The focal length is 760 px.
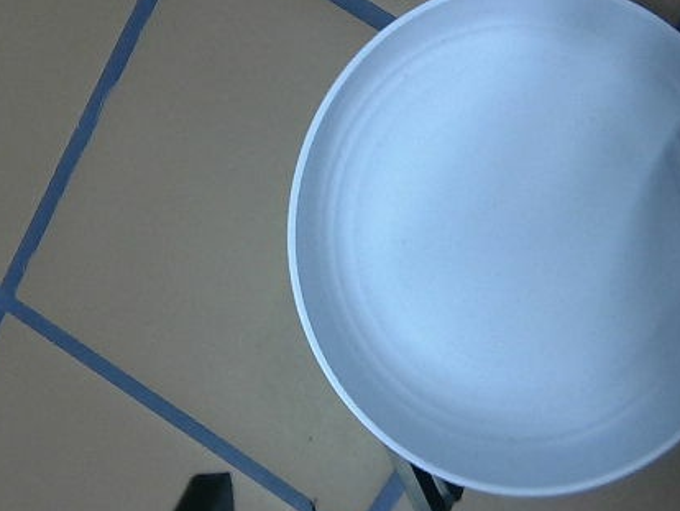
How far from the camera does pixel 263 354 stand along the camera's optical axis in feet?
1.339

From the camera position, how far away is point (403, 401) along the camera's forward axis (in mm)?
341

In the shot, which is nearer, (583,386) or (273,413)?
(583,386)

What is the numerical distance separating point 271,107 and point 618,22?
0.172m

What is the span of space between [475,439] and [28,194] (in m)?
0.271

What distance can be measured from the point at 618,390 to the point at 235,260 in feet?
0.654

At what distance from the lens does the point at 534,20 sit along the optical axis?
1.010ft

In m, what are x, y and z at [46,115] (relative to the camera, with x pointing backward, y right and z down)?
(-0.417, -0.156, -0.075)

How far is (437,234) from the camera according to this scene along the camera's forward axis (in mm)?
351

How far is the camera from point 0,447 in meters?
0.461

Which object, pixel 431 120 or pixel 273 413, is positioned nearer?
pixel 431 120

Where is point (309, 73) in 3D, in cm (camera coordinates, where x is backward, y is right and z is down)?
(-37.6, -1.5, -9.0)

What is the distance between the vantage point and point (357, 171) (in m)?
0.340

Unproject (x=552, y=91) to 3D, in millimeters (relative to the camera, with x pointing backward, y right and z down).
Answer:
(-329, 94, -73)

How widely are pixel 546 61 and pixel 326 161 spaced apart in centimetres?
10.5

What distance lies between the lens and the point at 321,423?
0.406m

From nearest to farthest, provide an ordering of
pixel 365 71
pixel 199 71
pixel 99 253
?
pixel 365 71
pixel 199 71
pixel 99 253

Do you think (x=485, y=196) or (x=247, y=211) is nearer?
(x=485, y=196)

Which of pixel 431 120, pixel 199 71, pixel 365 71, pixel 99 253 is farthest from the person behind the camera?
pixel 99 253

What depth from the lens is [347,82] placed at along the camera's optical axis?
311 millimetres

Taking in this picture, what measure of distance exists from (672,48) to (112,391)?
0.334m

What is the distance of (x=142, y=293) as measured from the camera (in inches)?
16.56

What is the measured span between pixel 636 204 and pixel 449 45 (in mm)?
108
